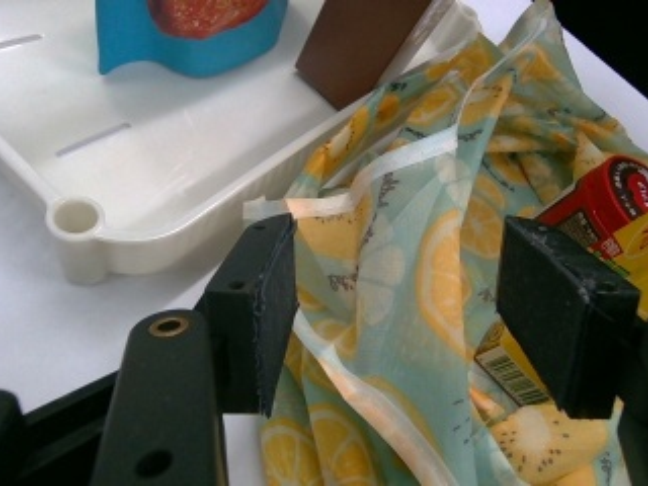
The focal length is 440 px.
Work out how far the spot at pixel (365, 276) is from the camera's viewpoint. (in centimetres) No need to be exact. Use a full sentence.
From the viewpoint of this photo, the spot at pixel (365, 276) is 14 cm away.
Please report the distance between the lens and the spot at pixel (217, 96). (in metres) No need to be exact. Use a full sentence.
The spot at pixel (217, 96) appears at a camera distance of 0.24 m.
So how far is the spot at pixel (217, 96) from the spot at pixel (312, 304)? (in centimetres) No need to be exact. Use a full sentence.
The spot at pixel (312, 304) lies at a distance from the spot at pixel (217, 96) of about 14 cm.
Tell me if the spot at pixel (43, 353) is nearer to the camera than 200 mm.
yes
